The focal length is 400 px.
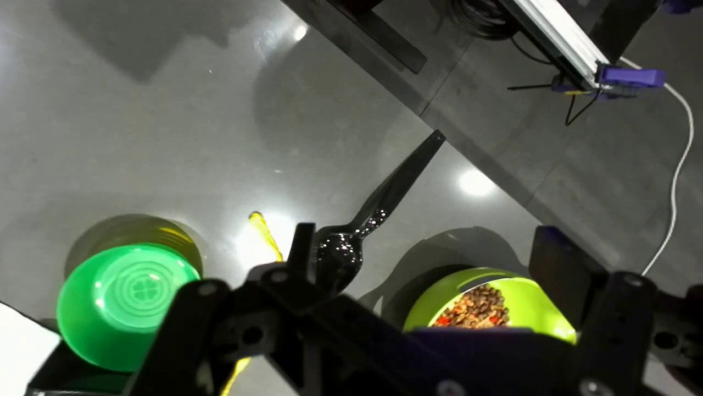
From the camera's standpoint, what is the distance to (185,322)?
0.094 metres

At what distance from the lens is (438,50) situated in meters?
1.469

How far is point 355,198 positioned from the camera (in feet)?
1.450

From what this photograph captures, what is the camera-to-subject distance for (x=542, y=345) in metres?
0.092

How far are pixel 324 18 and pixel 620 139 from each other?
1434 mm

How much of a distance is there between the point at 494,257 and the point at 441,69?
3.705 ft

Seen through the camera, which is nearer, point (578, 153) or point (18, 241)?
point (18, 241)

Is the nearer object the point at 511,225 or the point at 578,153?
the point at 511,225

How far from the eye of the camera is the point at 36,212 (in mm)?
362

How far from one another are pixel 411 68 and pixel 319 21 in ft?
1.150

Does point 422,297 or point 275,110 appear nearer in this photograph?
point 275,110

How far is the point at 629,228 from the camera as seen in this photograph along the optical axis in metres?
1.941

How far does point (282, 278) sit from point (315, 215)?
31.9cm

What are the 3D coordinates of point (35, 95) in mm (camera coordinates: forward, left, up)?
(346, 272, 88)

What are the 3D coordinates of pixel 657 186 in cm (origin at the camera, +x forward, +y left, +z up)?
(194.0, -146.6, 5.4)

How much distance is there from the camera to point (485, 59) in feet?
5.050

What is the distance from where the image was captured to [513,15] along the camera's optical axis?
0.560 metres

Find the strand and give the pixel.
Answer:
(264, 234)
